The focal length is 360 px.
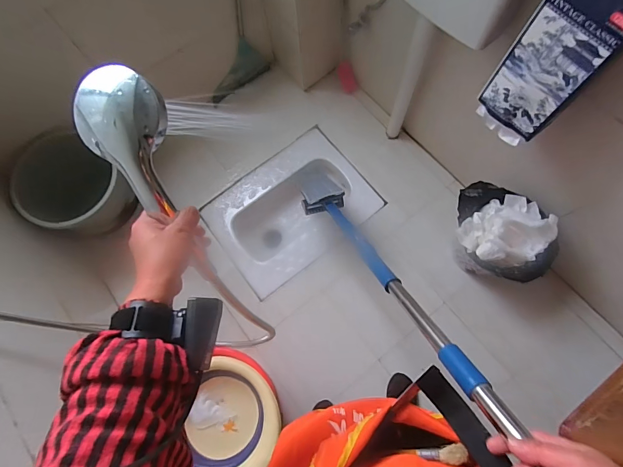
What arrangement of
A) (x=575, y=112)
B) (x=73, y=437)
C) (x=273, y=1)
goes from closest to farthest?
1. (x=73, y=437)
2. (x=575, y=112)
3. (x=273, y=1)

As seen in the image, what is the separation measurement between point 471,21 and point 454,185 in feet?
1.97

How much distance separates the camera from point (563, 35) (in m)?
0.63

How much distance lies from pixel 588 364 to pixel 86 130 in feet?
4.56

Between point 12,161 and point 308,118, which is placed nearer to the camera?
point 12,161

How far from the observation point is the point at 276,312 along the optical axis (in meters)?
1.23

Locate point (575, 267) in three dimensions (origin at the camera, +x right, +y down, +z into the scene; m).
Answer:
(0.815, 0.104, 1.120)

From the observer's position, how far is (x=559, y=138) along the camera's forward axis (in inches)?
33.96

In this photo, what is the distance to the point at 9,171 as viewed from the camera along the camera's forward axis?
3.401ft

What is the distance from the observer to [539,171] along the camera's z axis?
3.272ft

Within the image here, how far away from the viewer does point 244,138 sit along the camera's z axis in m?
1.35

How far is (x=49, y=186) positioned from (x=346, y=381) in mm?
1058

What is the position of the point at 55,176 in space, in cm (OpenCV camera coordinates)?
(-72.5, -16.1, 102.6)

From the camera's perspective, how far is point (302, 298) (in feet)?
4.06

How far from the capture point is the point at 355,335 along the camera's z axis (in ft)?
3.95

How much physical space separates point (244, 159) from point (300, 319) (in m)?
0.62

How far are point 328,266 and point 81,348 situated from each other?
3.188 ft

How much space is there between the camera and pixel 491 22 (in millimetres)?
732

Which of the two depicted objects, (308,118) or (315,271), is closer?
(315,271)

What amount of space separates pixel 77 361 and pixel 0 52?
3.039 feet

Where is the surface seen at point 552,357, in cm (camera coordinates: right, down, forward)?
(75.4, 38.9, 113.7)

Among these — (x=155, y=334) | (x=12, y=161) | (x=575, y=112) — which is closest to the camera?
(x=155, y=334)
